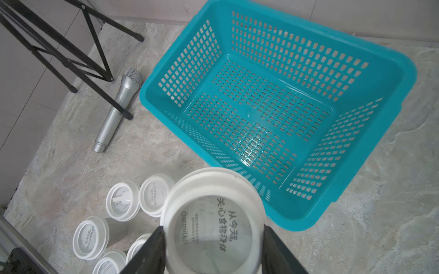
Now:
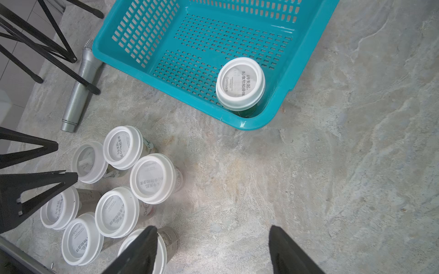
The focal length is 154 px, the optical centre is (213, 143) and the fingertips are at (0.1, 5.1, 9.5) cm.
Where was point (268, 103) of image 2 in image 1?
[312, 209]
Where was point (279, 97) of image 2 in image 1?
[324, 204]
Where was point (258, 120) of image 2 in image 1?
[299, 224]
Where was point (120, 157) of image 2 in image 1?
[153, 205]
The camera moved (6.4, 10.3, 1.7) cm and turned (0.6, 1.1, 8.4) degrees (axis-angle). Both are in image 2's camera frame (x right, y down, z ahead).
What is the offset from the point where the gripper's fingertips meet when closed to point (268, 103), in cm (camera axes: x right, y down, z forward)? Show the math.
In image 1: (312, 209)
Lens distortion: small, but non-square pixels can throw off triangulation
Depth by eye ≈ 17.6 cm
Right of the camera ≈ 6.3 cm
Down from the camera ≈ -4.3 cm
From the fingertips = (right, down, depth) − fingertips = (6.3, -4.3, 17.6) − (0.1, 5.1, 9.5) = (6.2, -9.4, 8.1) cm
Is that point where the fingertips would close? no
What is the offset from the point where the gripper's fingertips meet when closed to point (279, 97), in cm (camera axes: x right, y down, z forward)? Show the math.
In image 1: (324, 204)
Lens distortion: small
Corrected for the turn = (324, 204) rotated by (-0.6, -1.1, -8.4) degrees = (328, 188)
Disparity in y = 188 − 97 = 91 px
Pixels from centre = 188 − 143 = 45 px
Depth = (focal length × move down − pixels from centre × move ahead) / disparity = (154 × 10.3 − 45 × 1.7) / 91 = (1586.2 − 76.5) / 91 = 1509.7 / 91 = 16.6 cm
Right of the camera ≈ 7.2 cm
Down from the camera ≈ -4.7 cm
From the fingertips = (right, down, depth) − fingertips = (7.2, -4.7, 16.6) − (0.1, 5.1, 9.5) = (7.1, -9.8, 7.1) cm
Is that point where the fingertips would close? no
